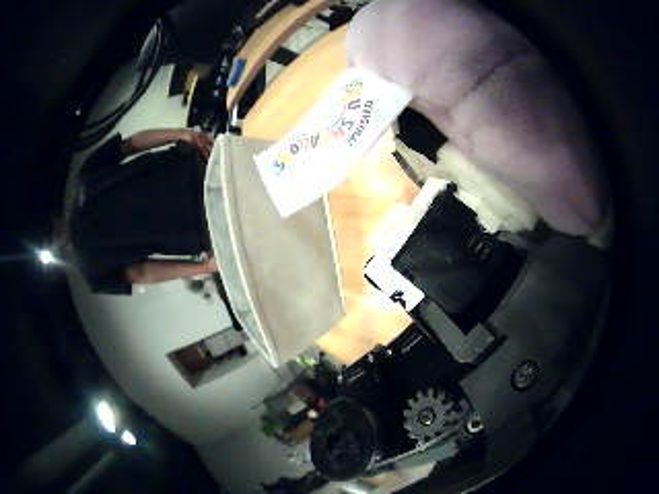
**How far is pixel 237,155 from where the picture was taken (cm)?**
14.5

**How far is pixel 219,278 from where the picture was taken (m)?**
1.791

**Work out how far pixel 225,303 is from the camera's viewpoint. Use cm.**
191.5

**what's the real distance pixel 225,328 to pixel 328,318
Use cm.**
274.3

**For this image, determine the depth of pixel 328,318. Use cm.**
24.8

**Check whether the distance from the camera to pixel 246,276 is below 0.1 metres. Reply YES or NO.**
NO.

